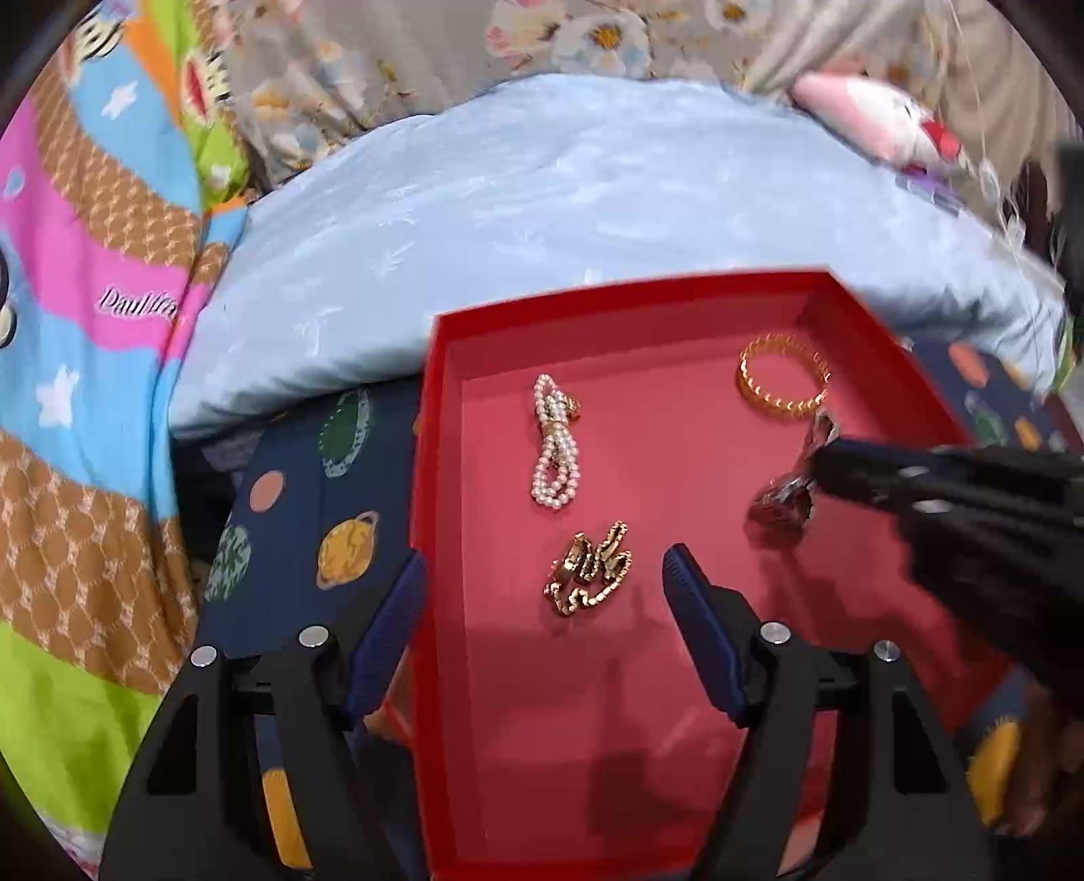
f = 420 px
(1) Work out how long the gold watch is. Answer in cm.
Solution: About 4.5 centimeters.
(2) What's the camera depth reading for the gold watch (cm)?
Solution: It's about 15.2 centimeters away.
